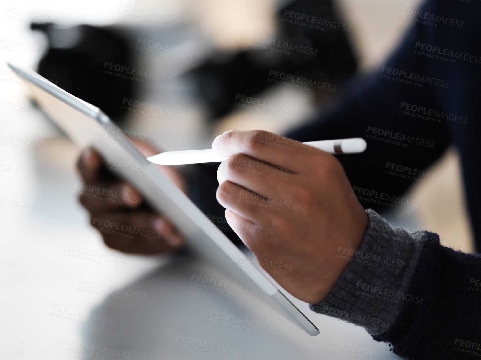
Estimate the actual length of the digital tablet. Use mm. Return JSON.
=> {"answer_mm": 232}
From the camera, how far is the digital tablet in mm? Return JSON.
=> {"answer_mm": 280}
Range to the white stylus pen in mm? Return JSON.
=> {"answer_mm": 339}
